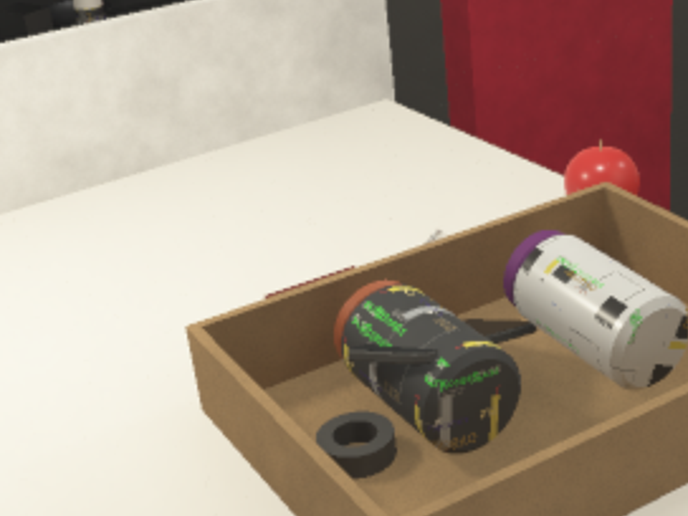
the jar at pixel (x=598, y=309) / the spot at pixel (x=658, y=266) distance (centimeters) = 22
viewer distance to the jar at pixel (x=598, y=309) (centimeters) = 85
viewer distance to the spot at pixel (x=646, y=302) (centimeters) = 83
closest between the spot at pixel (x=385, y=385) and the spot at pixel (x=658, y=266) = spot at pixel (x=385, y=385)
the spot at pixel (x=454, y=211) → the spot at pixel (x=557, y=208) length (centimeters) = 20
